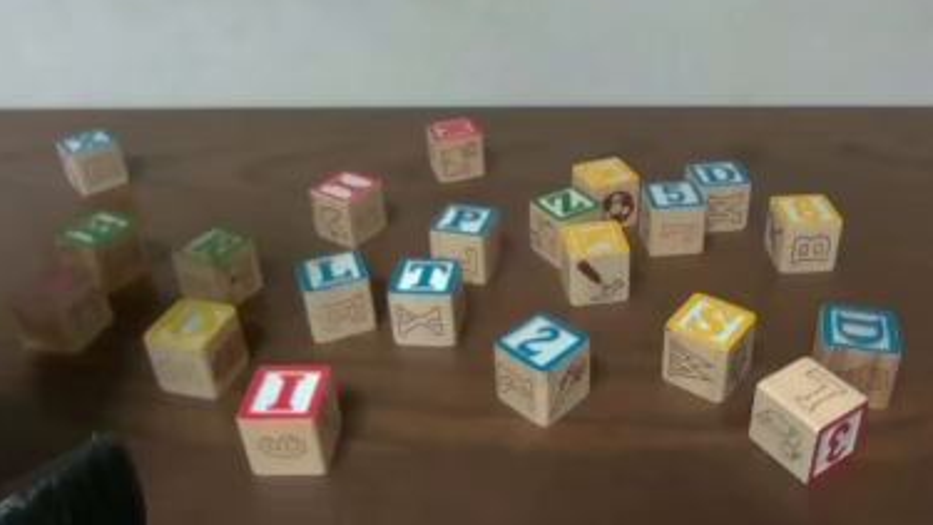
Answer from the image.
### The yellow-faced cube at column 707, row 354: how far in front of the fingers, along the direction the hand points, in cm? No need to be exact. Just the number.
21

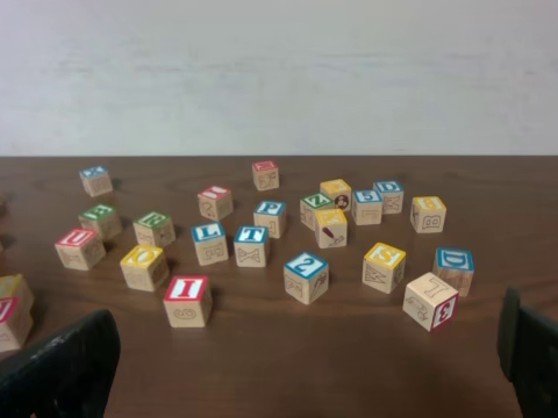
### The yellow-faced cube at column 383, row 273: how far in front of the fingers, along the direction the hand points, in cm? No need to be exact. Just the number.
21

